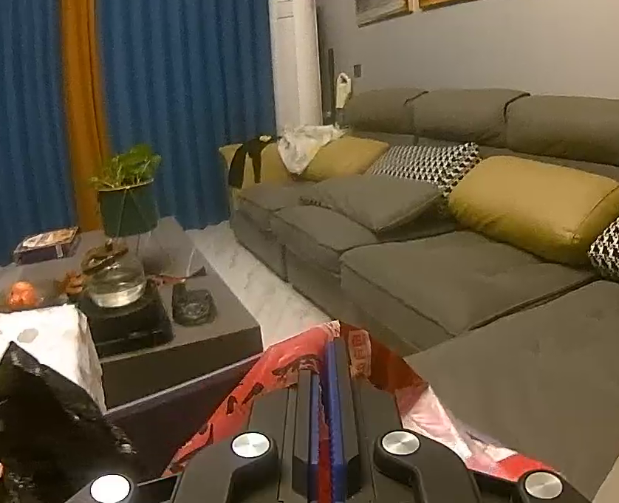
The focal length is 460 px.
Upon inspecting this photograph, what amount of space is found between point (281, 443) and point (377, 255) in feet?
4.52

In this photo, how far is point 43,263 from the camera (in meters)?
1.52

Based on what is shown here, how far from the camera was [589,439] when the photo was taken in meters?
0.55

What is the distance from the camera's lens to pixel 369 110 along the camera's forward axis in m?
2.62

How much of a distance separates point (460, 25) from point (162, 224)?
1.74 meters

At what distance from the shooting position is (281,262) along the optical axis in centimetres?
216.4

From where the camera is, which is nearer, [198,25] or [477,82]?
[477,82]

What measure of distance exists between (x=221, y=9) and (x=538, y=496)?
354.4cm

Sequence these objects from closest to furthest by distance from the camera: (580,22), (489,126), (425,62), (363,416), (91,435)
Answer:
(363,416)
(91,435)
(580,22)
(489,126)
(425,62)

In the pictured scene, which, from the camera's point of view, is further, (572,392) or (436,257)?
(436,257)

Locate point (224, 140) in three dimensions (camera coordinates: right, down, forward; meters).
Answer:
(-0.633, -0.824, 3.307)

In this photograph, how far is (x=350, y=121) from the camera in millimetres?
2795

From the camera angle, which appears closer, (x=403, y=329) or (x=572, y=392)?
(x=572, y=392)

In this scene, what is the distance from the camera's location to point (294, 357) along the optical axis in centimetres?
12.1

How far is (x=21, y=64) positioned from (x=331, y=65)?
7.522 feet

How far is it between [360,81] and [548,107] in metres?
1.69

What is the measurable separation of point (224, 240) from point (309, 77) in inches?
51.21

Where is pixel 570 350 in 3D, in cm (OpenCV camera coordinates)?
(52.4, 20.1, 79.8)

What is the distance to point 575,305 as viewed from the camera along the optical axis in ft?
3.21

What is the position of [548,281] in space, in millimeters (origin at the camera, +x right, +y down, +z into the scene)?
(661, 86, 1145)

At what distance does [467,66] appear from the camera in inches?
81.46

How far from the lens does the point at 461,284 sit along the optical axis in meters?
1.18

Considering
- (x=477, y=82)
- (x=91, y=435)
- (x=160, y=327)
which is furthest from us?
(x=477, y=82)
